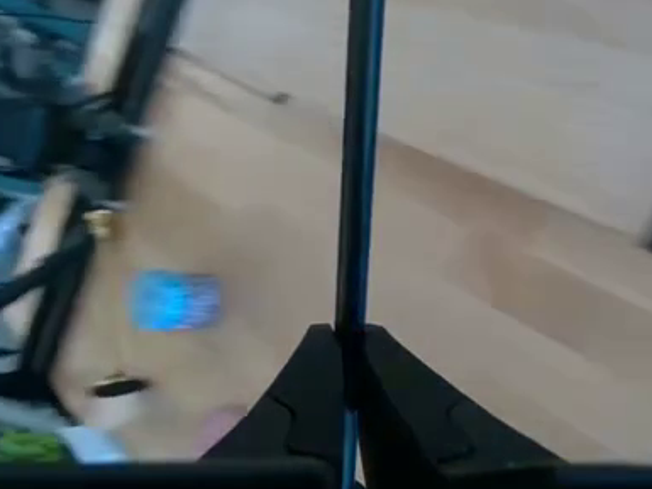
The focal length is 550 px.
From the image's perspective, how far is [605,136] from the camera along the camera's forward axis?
39.7 centimetres

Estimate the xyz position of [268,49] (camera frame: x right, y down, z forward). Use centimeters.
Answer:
(-6.4, -21.2, 60.3)

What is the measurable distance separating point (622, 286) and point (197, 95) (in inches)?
19.85

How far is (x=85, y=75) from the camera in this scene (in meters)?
0.827

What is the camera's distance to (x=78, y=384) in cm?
74.4

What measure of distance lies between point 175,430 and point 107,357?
0.161 m

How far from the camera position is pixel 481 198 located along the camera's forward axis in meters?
0.443

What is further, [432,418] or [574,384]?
[574,384]

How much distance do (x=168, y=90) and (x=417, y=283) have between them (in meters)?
0.431

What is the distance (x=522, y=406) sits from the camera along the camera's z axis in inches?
15.99

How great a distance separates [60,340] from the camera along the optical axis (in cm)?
78.6

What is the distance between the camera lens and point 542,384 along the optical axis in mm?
400

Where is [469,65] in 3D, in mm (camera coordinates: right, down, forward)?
(118, -148, 463)

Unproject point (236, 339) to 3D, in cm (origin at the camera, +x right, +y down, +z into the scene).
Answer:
(-9.6, 10.1, 58.1)

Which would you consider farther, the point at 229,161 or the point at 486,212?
the point at 229,161

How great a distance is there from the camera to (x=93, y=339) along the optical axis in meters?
0.735

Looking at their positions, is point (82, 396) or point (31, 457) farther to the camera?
point (82, 396)

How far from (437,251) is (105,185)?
479 mm

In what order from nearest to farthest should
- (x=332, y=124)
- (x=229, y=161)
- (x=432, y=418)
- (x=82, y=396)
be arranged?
(x=432, y=418), (x=332, y=124), (x=229, y=161), (x=82, y=396)

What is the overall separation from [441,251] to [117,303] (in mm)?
455

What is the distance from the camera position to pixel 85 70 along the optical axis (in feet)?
2.751

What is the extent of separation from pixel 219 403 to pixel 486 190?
0.352 meters

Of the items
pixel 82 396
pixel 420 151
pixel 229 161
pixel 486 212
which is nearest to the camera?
pixel 486 212
